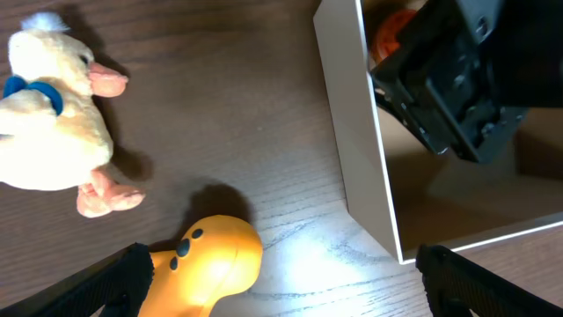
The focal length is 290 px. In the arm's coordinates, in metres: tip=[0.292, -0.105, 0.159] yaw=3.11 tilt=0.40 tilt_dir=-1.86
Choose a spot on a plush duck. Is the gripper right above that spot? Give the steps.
Plush duck: at (55, 139)
Going straight down, the gripper lands at: (262, 182)
Error right in the image: about -0.141 m
Error up in the image: about 0.039 m
Image right, in the arm's axes = (cos(yaw), sin(yaw)) = (cos(3.11), sin(3.11)) = (-1.000, 0.032)
Image up, in the arm's axes = (-sin(yaw), cos(yaw)) = (-0.032, -1.000)
Move = error right * image right + error up * image up = -0.141 * (-1.000, 0.032) + 0.039 * (-0.032, -1.000) = (0.140, -0.044) m
Goal = tip + move = (0.292, -0.105) + (0.140, -0.044) = (0.432, -0.149) m
Distance to move = sqrt(0.140^2 + (-0.044)^2) = 0.147 m
Lined up (within 0.02 m)? 0.147 >= 0.02, so no
